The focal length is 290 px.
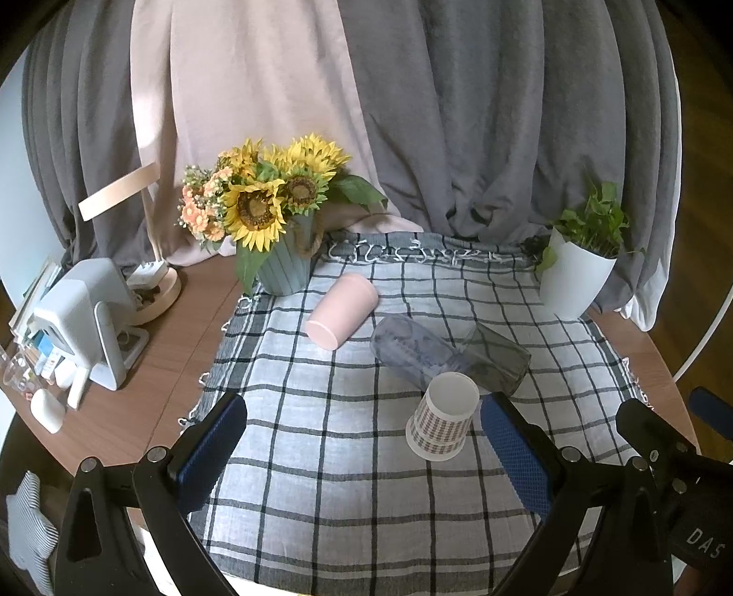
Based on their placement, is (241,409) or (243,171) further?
(243,171)

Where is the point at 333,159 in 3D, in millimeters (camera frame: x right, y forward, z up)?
(-52, 412, 219)

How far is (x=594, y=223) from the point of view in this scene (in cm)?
37.2

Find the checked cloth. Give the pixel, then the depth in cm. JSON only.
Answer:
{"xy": [347, 461], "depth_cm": 28.0}

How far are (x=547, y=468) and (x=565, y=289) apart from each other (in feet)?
1.600

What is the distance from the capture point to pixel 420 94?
1.258 ft

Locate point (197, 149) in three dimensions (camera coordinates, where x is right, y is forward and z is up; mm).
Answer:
(-330, 436, 298)

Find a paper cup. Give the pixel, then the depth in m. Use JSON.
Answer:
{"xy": [442, 415], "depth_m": 0.238}

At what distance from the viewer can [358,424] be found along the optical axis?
1.042ft

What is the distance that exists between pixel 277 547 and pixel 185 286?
555 mm

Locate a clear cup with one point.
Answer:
[409,347]

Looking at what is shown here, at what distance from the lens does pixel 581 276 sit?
0.389m

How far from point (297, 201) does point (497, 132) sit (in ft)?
1.259

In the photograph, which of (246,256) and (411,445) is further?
(246,256)

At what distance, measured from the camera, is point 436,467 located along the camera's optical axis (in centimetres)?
27.1

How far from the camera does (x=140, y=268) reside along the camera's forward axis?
50.6 centimetres

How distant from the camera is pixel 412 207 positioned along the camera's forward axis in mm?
624

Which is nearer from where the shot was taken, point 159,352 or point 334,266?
point 159,352

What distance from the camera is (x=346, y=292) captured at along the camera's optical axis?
0.411 metres

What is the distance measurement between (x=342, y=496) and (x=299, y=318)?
0.288 m
